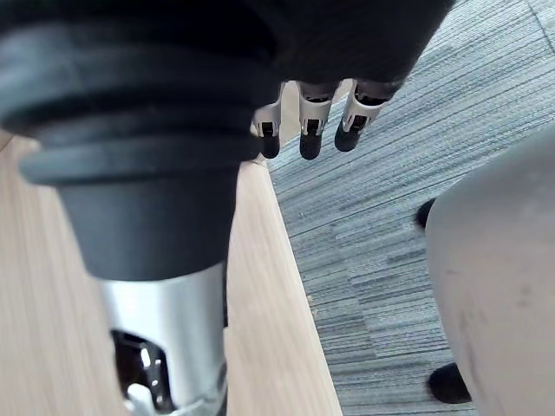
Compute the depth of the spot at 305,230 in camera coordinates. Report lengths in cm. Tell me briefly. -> In this image, the depth of the spot at 305,230 is roughly 64.6 cm.
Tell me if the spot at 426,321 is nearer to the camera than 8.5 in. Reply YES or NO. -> NO
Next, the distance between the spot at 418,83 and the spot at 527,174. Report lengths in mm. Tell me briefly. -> The distance separating the spot at 418,83 and the spot at 527,174 is roughly 516 mm.
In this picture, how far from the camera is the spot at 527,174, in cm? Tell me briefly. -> In this image, the depth of the spot at 527,174 is roughly 12.8 cm.
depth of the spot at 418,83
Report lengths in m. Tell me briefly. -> The spot at 418,83 sits 0.537 m from the camera.
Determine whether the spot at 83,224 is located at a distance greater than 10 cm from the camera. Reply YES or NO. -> NO
